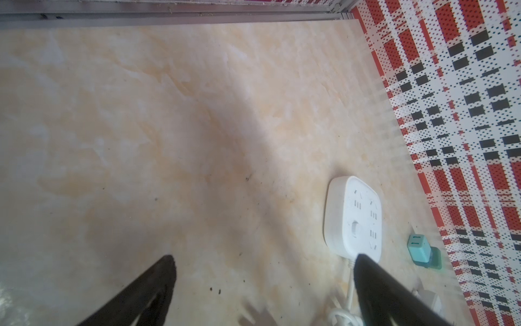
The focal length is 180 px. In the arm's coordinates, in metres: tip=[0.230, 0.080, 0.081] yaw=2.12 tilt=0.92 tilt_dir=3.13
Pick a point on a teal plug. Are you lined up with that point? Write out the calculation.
Teal plug: at (418, 247)
Where the gripper would land if it went straight down: (210, 247)
Offset right in the picture ≈ 0.422 m
Offset up in the picture ≈ -0.034 m
Picture right, in the arm's axes = (cos(yaw), sin(yaw)) = (cos(2.12), sin(2.12)) = (-0.522, 0.853)
Picture up, in the arm's axes = (-sin(yaw), cos(yaw)) = (-0.853, -0.522)
Move = offset right × picture right + offset up × picture up = 0.422 × (-0.522, 0.853) + (-0.034) × (-0.853, -0.522) = (-0.191, 0.378) m
New position = tip + move = (0.230, 0.080) + (-0.191, 0.378) = (0.039, 0.458) m
Distance to move = √((-0.191)² + 0.378²) = 0.424 m
Lined up (within 0.02 m)? 0.424 ≥ 0.02, so no
